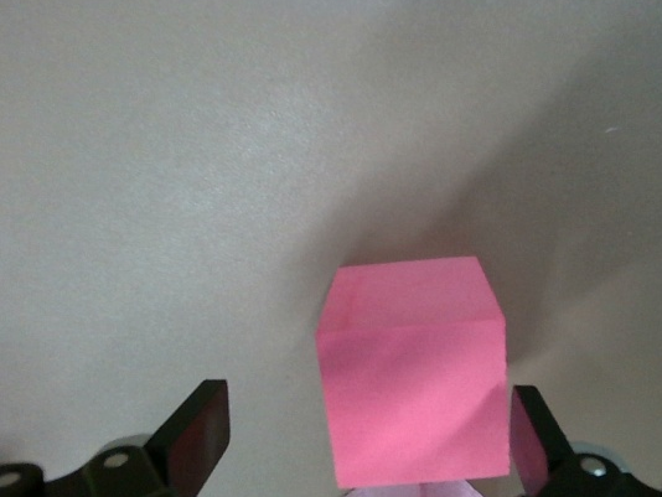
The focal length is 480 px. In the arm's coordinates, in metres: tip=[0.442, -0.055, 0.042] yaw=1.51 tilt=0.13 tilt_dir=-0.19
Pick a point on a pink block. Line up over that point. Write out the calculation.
Pink block: pixel (412, 351)
Spot straight below the gripper: (370, 408)
Gap right in the image ≈ 0.014 m
Gap up in the image ≈ 0.026 m
Image right, in the arm's axes = (cos(yaw), sin(yaw)) = (cos(1.51), sin(1.51)) = (0.061, 0.998)
Image up, in the arm's axes = (-sin(yaw), cos(yaw)) = (-0.998, 0.061)
Move = gap right × image right + gap up × image up = 0.014 × (0.061, 0.998) + 0.026 × (-0.998, 0.061) = (-0.025, 0.016) m
Goal = tip + move = (0.442, -0.055) + (-0.025, 0.016) = (0.417, -0.039) m
Length of the move = √((-0.025)² + 0.016²) = 0.030 m
Already lined up (within 0.02 m)? 0.030 ≥ 0.02, so no
